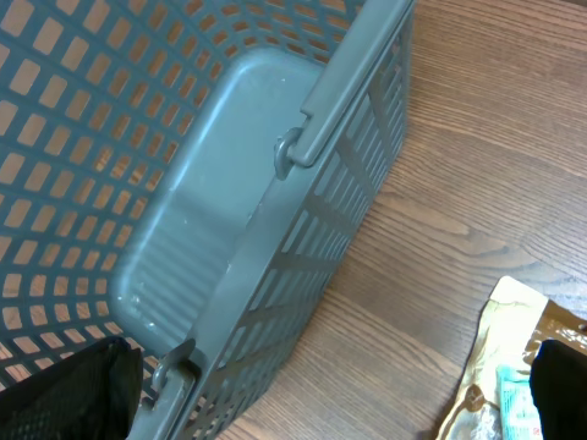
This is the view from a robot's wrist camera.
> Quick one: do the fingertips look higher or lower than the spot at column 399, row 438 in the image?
Higher
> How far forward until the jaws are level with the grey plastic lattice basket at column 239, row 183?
35.4 cm
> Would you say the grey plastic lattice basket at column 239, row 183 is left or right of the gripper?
Left
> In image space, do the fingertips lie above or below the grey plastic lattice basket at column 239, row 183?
Below
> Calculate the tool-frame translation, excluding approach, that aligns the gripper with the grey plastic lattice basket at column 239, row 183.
Left by 9.9 cm and down by 8.9 cm
